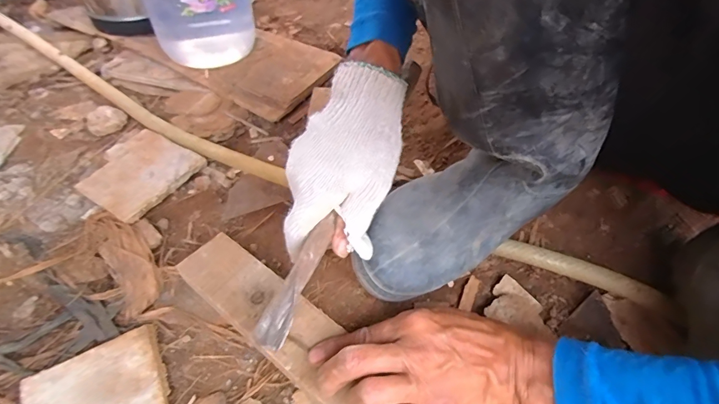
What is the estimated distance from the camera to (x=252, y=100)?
1.808ft

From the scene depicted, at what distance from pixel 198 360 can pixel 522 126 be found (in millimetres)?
332

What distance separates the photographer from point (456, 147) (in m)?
0.509

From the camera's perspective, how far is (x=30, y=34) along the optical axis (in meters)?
0.660

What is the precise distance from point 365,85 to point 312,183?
0.090 metres

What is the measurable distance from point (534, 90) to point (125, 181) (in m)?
0.438

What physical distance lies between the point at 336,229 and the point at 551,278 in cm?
22.7

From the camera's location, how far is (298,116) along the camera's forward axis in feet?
1.840

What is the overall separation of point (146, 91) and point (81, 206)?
0.698 ft

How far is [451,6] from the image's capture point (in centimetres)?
21.7

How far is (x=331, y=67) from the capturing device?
1.949 feet

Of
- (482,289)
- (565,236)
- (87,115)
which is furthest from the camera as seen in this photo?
(87,115)

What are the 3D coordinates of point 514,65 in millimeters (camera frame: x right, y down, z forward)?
(89, -78, 230)

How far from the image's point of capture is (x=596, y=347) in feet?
0.853

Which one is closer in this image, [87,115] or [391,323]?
[391,323]

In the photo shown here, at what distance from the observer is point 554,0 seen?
0.652 ft

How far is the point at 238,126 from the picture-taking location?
53.4 centimetres

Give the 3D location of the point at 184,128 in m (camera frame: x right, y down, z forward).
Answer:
(-0.230, -0.097, 0.528)

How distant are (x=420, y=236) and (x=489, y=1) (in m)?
0.209

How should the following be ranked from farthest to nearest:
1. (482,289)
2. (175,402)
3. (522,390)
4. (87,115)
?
(87,115), (482,289), (175,402), (522,390)

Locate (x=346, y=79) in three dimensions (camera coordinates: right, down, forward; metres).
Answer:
(-0.011, -0.102, 0.333)

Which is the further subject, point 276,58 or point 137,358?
point 276,58
